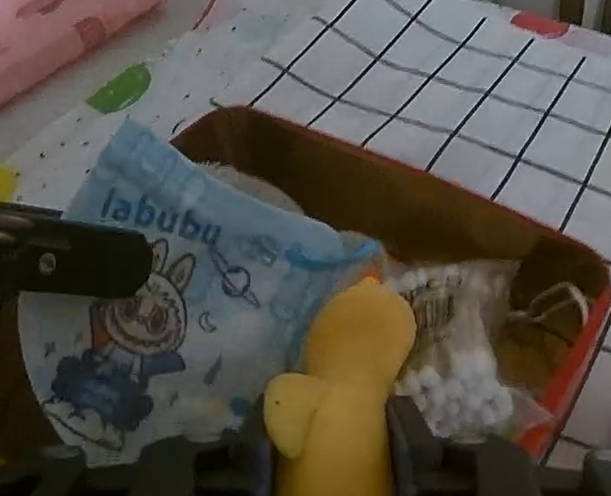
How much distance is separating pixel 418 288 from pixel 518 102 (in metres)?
0.218

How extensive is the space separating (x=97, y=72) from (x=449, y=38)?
25.0cm

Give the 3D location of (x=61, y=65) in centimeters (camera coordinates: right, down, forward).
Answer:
(-18.4, -13.7, 45.7)

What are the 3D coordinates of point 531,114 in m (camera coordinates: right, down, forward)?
(0.131, -0.078, 0.361)

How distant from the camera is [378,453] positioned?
0.117m

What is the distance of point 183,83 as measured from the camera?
425mm

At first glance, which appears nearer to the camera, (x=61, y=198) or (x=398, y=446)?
(x=398, y=446)

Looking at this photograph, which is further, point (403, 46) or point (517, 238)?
point (403, 46)

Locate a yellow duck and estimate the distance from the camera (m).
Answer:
(348, 361), 0.147 m

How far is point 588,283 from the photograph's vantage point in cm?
20.7

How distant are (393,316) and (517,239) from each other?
0.083 meters

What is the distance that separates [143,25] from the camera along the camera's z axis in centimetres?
49.2

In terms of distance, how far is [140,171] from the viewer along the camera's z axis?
18.4 centimetres

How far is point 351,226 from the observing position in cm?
27.5

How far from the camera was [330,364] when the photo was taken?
14.7 cm

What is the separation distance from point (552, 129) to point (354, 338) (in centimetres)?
25.2

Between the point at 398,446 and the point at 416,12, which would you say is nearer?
the point at 398,446

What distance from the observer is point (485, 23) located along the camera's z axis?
1.426 ft
